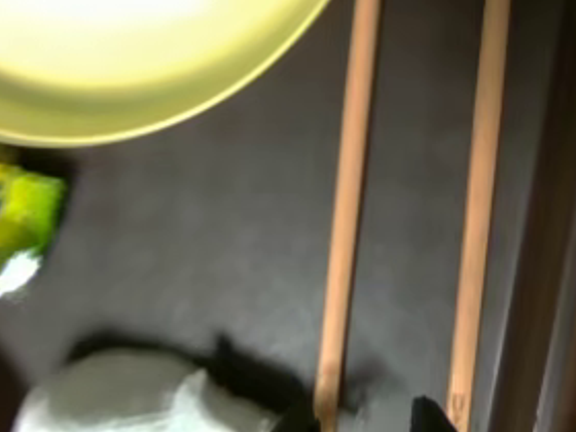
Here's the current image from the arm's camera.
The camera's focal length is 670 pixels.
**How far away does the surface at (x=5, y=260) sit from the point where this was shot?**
The depth is 215 mm.

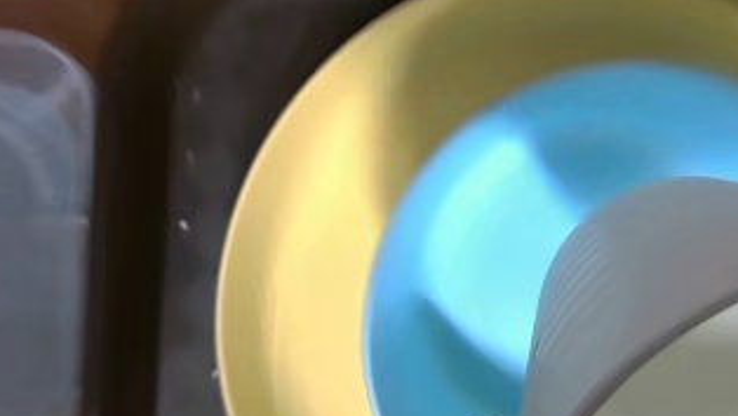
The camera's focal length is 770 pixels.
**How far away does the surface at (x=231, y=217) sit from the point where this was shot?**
The depth is 217 mm.

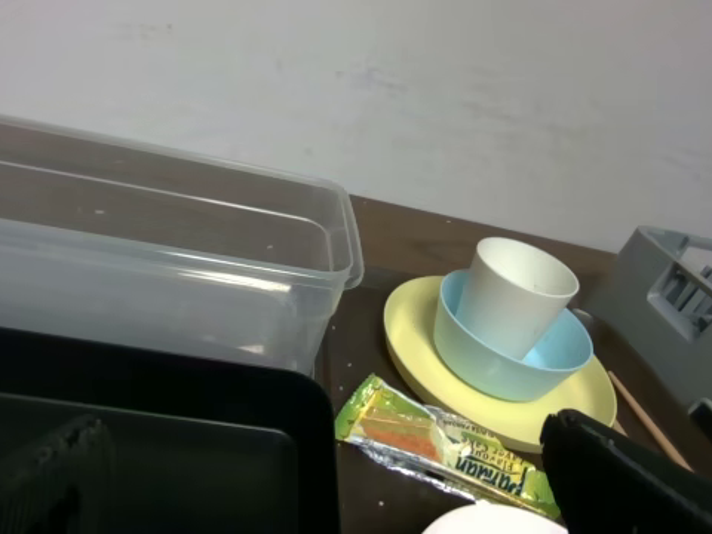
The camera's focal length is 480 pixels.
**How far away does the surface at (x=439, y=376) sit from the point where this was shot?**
The depth is 358 mm.

